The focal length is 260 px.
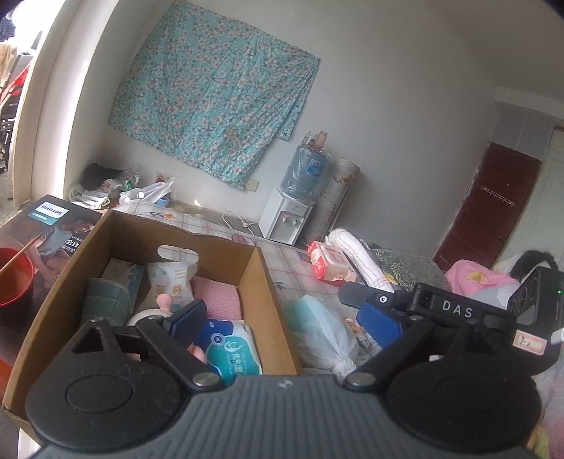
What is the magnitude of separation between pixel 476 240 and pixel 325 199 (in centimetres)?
184.2

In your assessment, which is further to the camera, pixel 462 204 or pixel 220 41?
pixel 462 204

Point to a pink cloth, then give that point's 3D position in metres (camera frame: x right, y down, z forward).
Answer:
(219, 300), at (-0.114, 0.102, 0.435)

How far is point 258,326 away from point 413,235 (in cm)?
266.9

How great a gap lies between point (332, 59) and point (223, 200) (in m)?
1.43

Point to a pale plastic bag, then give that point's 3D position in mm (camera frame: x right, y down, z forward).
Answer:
(324, 328), at (58, 129, 371)

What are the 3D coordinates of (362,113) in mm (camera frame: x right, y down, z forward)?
(626, -1044, 1913)

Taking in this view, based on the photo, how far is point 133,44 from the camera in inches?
47.61

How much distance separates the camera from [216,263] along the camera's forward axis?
18.94 inches

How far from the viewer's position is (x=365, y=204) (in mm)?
2297

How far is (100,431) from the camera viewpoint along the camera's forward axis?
1.35 inches

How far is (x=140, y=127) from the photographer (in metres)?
1.54

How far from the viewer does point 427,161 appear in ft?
7.42

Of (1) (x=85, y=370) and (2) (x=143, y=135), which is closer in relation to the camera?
(1) (x=85, y=370)

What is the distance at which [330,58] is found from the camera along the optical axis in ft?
5.45

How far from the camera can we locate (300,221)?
199.3cm

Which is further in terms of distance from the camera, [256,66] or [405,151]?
[405,151]

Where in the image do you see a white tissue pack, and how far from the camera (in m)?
[173,282], 0.397 m

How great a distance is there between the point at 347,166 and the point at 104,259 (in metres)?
1.88

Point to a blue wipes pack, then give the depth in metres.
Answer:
(233,350), 0.339 metres

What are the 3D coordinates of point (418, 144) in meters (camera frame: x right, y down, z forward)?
(1.264, -0.911, 2.155)
